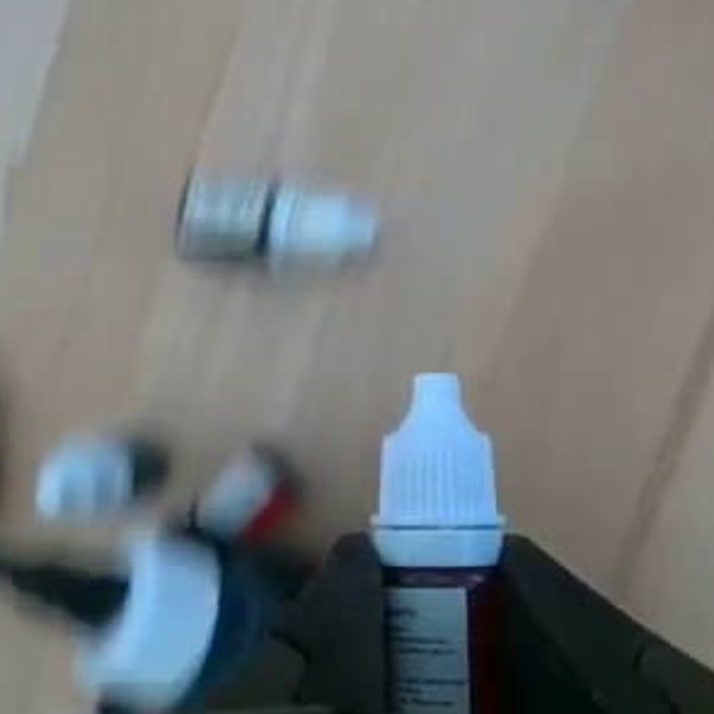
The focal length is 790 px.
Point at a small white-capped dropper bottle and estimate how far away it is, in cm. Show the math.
Location: (436, 509)
Edge pixels: (386, 569), (497, 568)
Size in pixels = √((497 - 386)² + (569 - 568)²) = 111 px
Physical size ≈ 1.3 cm
Depth = focal length × physical size / size in pixels = 790 × 1.3 / 111 = 9.3 cm
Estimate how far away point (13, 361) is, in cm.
20.9
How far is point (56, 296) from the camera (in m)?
0.206
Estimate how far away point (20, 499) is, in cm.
21.1
